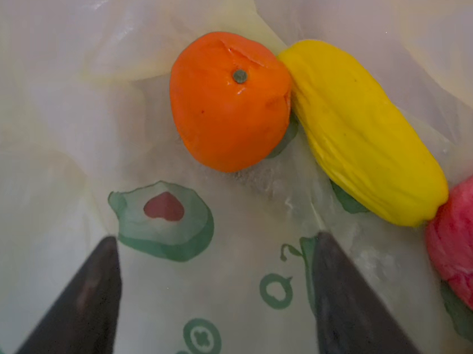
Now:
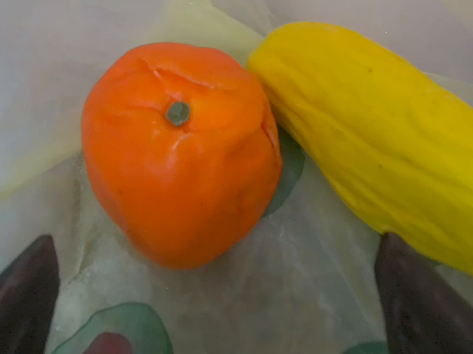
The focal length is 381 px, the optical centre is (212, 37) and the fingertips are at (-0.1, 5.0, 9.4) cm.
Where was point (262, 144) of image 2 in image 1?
[283, 105]
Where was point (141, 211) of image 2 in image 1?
[212, 125]
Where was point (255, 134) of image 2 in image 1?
[281, 98]
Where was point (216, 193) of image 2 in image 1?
[254, 126]
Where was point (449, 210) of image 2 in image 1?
[375, 167]
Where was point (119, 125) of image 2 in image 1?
[204, 75]
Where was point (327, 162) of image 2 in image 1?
[313, 126]
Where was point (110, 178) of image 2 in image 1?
[197, 103]
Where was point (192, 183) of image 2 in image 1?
[243, 116]
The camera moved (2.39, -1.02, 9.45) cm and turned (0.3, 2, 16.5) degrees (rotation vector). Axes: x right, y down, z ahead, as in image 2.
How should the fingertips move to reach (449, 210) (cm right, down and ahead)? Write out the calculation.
Same point in image 1: (375, 167)
Lens distortion: small
Corrected for the turn = (375, 167) rotated by (-0.3, -2, -16.5) degrees = (390, 118)
Parallax in y = 118 − 210 = -92 px
Pixels from centre = 118 − 37 = 81 px
Depth = (focal length × move down − pixels from centre × move ahead) / parallax = (381 × (-1.02) − 81 × 9.45) / (-92) = (-388.62 − 765.45) / (-92) = -1154.07 / (-92) = 12.5 cm
Right of the camera ≈ 7.7 cm
Down from the camera ≈ 5.3 cm
From the fingertips = (right, down, depth) − fingertips = (7.7, 5.3, 12.5) − (-0.1, 5.0, 9.4) = (7.8, 0.3, 3.1) cm
Between the fingers? no
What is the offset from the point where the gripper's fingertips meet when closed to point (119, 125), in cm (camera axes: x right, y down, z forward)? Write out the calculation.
Same point in image 1: (204, 75)
Lens distortion: small
Corrected for the turn = (204, 75) rotated by (-0.3, -2, -16.5) degrees = (202, 80)
Parallax in x = 202 − 119 = 83 px
Pixels from centre = 202 − 212 = -10 px
Depth = (focal length × move right − pixels from centre × move ahead) / parallax = (381 × 2.39 − (-10) × 9.45) / 83 = (910.59 − (-94.5)) / 83 = 1005.09 / 83 = 12.1 cm
Right of the camera ≈ -3.0 cm
Down from the camera ≈ 2.6 cm
From the fingertips = (right, down, depth) − fingertips = (-3.0, 2.6, 12.1) − (-0.1, 5.0, 9.4) = (-2.9, -2.4, 2.7) cm
Between the fingers? no
